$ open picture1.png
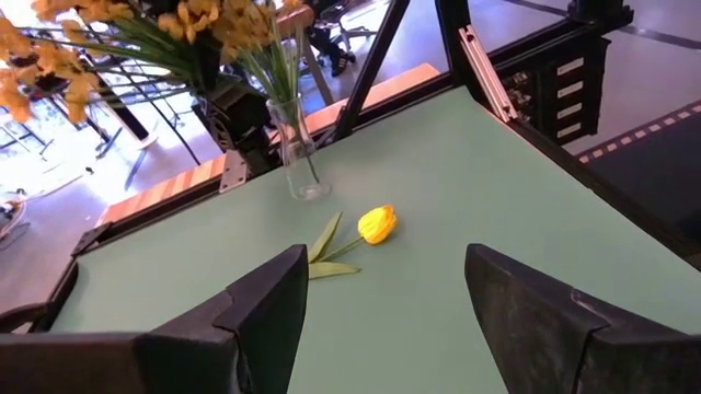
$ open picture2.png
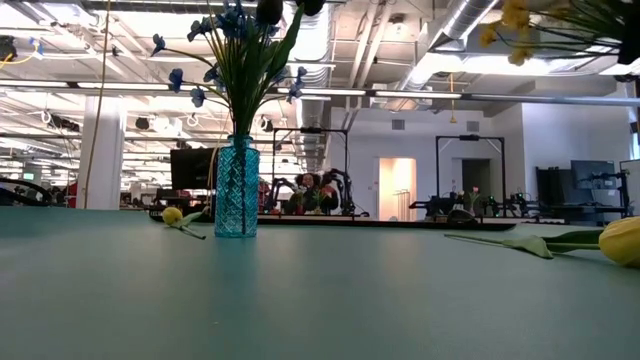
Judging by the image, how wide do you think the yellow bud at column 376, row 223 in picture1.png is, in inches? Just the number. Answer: 1.9
